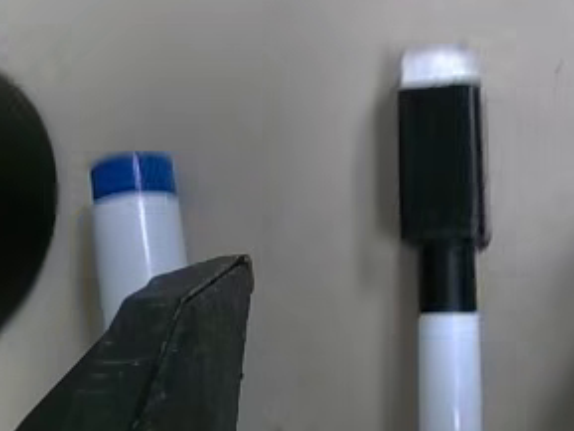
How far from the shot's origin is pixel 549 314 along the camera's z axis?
0.116 meters

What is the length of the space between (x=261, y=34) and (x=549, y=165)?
5.5 cm

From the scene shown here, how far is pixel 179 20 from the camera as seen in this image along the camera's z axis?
14.4 cm

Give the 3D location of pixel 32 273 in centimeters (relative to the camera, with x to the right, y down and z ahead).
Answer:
(-4.5, 1.0, 14.6)

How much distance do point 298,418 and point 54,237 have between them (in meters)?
0.056

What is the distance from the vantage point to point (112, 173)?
0.132m

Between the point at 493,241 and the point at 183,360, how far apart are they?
0.062 meters

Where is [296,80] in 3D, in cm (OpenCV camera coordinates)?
(0.2, -2.3, 13.5)

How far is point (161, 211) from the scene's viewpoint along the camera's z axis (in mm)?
131

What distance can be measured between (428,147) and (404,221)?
0.45 inches

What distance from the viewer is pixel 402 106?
118 millimetres

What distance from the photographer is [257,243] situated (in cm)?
13.4

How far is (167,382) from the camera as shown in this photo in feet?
0.233

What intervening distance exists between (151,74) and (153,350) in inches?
3.22

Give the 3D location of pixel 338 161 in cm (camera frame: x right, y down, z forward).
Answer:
(0.9, -0.9, 13.0)

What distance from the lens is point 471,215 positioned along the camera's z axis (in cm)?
11.2

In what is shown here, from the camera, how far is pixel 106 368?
2.83 inches

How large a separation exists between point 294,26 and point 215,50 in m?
0.015
